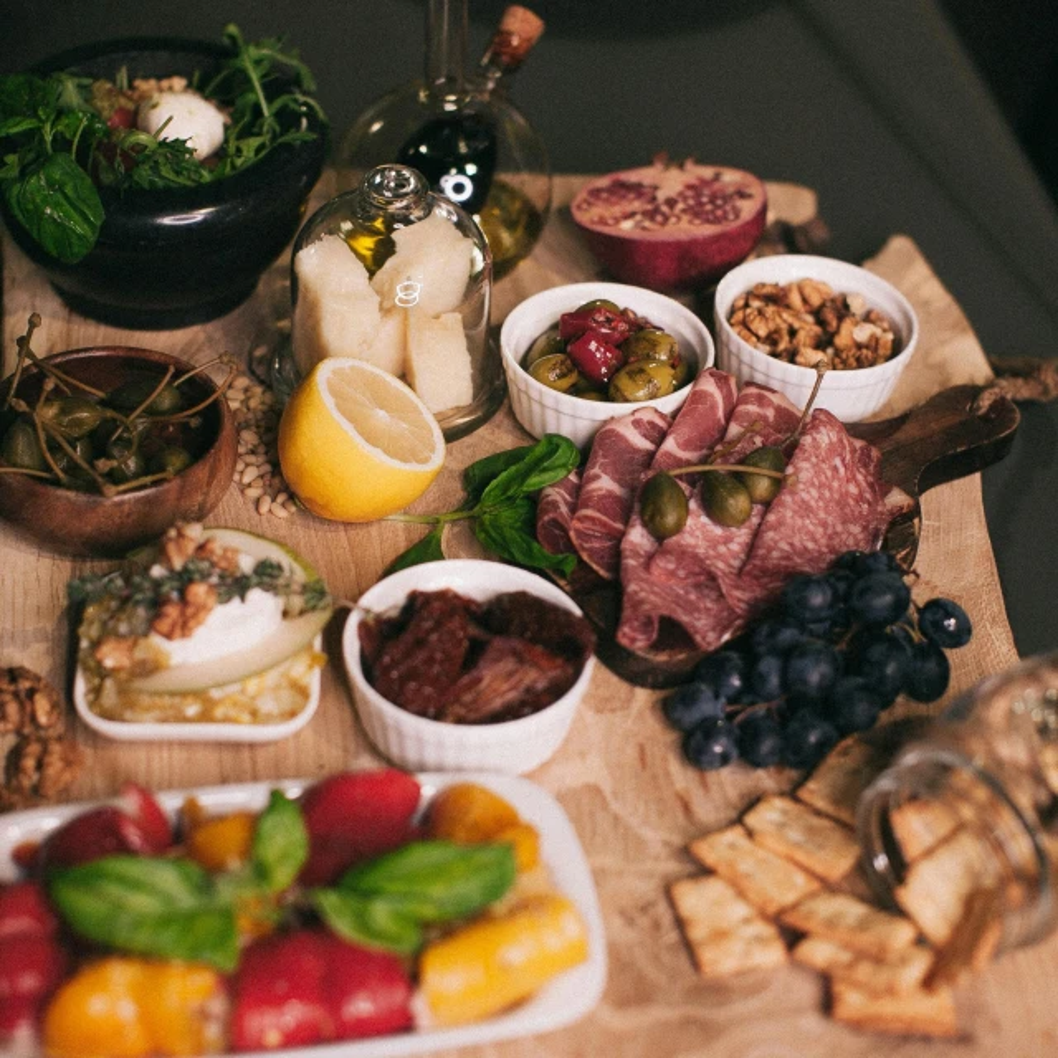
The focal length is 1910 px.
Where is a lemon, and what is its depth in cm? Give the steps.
Position in the image: (357, 442)
Opposite edges: (296, 389), (420, 495)
Apparent size = sqrt((420 - 296)**2 + (495 - 389)**2) = 163 px
Actual size ~ 6.3 cm
Depth = focal length * actual size / apparent size = 1910 * 6.3 / 163 = 73.8 cm
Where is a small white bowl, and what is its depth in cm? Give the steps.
Position in the image: (458, 738)
Opposite edges: (405, 569), (505, 771)
Apparent size = sqrt((505 - 405)**2 + (771 - 569)**2) = 225 px
Actual size ~ 7.9 cm
Depth = focal length * actual size / apparent size = 1910 * 7.9 / 225 = 67.1 cm
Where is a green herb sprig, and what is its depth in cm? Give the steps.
Position in the image: (501, 506)
Opposite edges: (386, 572), (579, 455)
Apparent size = sqrt((579 - 386)**2 + (572 - 455)**2) = 226 px
Actual size ~ 9.0 cm
Depth = focal length * actual size / apparent size = 1910 * 9.0 / 226 = 76.1 cm
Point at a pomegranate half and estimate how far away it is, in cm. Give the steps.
Position in the image: (671, 222)
Opposite edges: (579, 227), (764, 217)
Apparent size = sqrt((764 - 579)**2 + (227 - 217)**2) = 185 px
Actual size ~ 8.6 cm
Depth = focal length * actual size / apparent size = 1910 * 8.6 / 185 = 88.8 cm
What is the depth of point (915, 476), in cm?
79.7
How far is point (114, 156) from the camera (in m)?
0.785
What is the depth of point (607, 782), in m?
0.688
